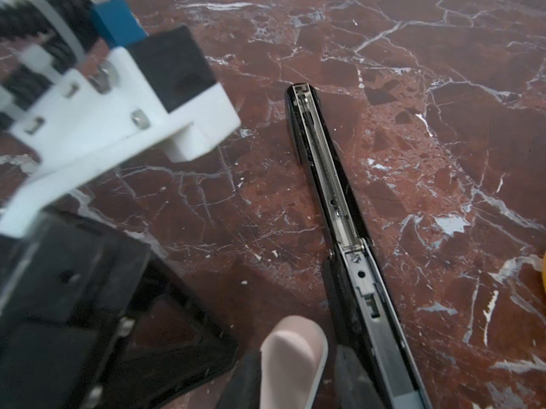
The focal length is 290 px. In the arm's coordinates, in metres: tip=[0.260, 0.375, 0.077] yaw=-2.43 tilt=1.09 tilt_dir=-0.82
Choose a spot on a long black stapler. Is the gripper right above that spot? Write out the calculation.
Long black stapler: pixel (332, 187)
Going straight down, the gripper lands at: (295, 368)
Offset right in the image ≈ 0.023 m
Offset up in the image ≈ 0.097 m
Image right, in the arm's axes = (cos(yaw), sin(yaw)) = (cos(-2.43), sin(-2.43)) = (-0.757, -0.653)
Image up, in the arm's axes = (-sin(yaw), cos(yaw)) = (0.653, -0.757)
Move = offset right * image right + offset up * image up = 0.023 * (-0.757, -0.653) + 0.097 * (0.653, -0.757) = (0.046, -0.088) m
Goal = tip + move = (0.260, 0.375) + (0.046, -0.088) = (0.306, 0.287) m
Distance to move = sqrt(0.046^2 + (-0.088)^2) = 0.099 m
Lined up (within 0.02 m)? 0.099 >= 0.02, so no
